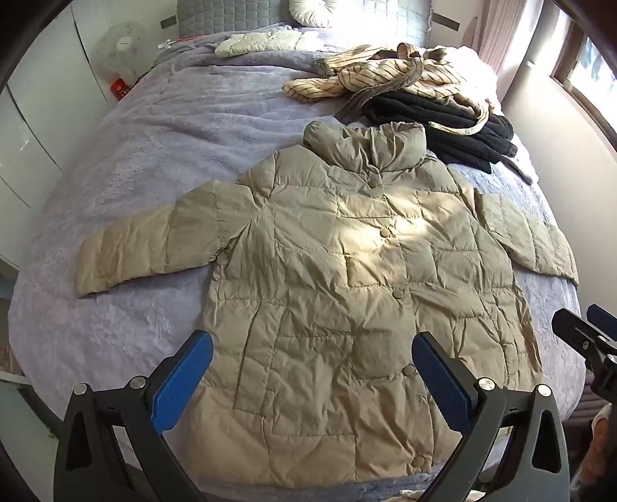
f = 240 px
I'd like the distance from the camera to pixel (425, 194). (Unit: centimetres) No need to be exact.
39 centimetres.
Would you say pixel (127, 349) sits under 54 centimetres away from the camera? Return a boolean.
True
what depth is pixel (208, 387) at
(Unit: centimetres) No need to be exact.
25 centimetres.
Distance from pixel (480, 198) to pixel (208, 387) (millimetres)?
568 millimetres.
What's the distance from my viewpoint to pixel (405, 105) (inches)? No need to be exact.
17 inches.
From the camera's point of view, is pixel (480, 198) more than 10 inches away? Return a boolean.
True
